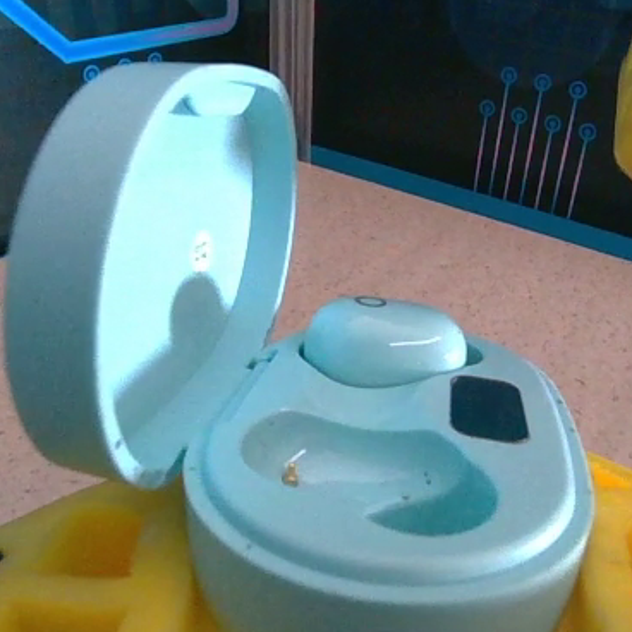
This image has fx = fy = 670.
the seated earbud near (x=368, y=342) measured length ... 20 mm.
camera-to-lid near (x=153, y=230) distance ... 68 mm.
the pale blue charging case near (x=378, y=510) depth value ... 58 mm.
